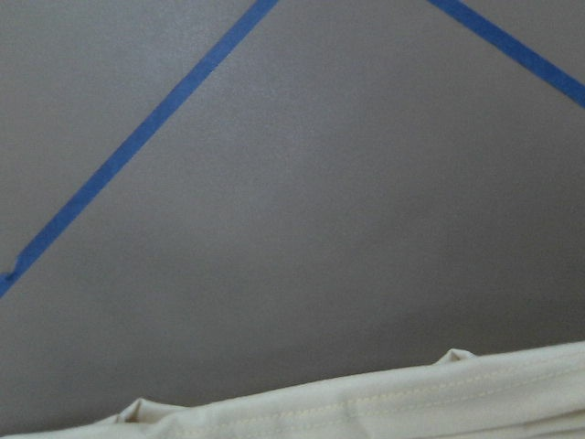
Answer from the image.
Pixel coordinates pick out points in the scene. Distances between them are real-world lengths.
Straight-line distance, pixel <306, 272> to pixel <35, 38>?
From pixel <306, 272> to pixel <35, 38> it is 8.5 in.
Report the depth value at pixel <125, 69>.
Pixel <125, 69> sits 9.6 in from the camera.
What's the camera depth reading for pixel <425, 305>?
The distance between the lens and pixel <425, 305> is 7.9 in.
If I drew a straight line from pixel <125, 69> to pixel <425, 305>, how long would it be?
The vector from pixel <125, 69> to pixel <425, 305> has a length of 8.2 in.
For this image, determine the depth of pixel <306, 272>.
Along the camera's viewing axis, pixel <306, 272> is 8.3 in out.
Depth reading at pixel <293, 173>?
Seen from the camera, pixel <293, 173> lies at a depth of 8.7 in.
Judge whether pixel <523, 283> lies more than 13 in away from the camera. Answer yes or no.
no
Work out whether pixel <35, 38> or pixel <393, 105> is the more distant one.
Of pixel <35, 38> and pixel <393, 105>, the one with the larger depth is pixel <35, 38>.
